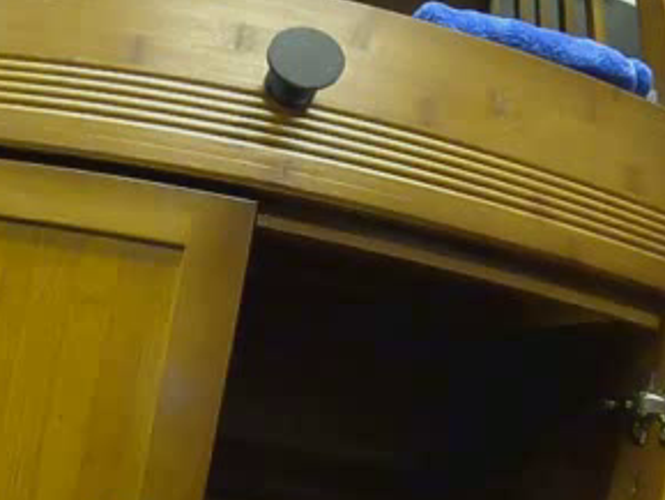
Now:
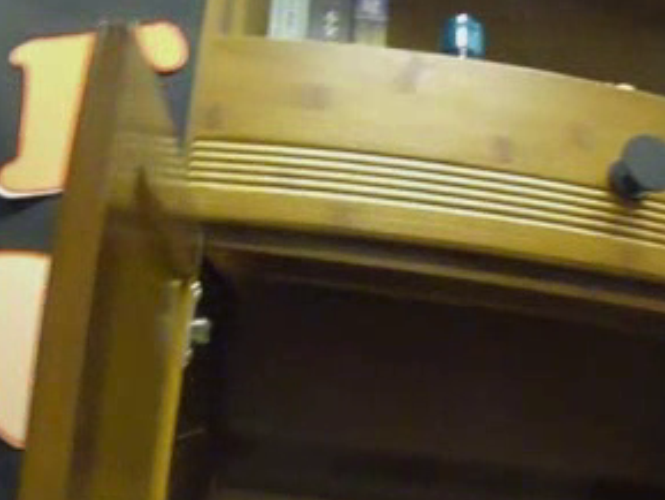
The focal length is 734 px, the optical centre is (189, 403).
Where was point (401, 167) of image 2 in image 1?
[17, 68]
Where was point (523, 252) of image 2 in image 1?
[145, 160]
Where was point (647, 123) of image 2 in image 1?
[334, 26]
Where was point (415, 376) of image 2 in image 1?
hidden
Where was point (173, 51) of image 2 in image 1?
out of view
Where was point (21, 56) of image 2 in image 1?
out of view
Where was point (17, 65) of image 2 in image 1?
out of view
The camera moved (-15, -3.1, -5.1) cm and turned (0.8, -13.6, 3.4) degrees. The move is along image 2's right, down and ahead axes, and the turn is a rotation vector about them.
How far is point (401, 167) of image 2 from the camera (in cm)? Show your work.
Same point in image 1: (17, 68)
Lens distortion: too large to triangulate
Estimated depth ≈ 41.3 cm
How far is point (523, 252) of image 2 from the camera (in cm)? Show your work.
Same point in image 1: (145, 160)
Lens distortion: too large to triangulate
Estimated depth ≈ 39.6 cm
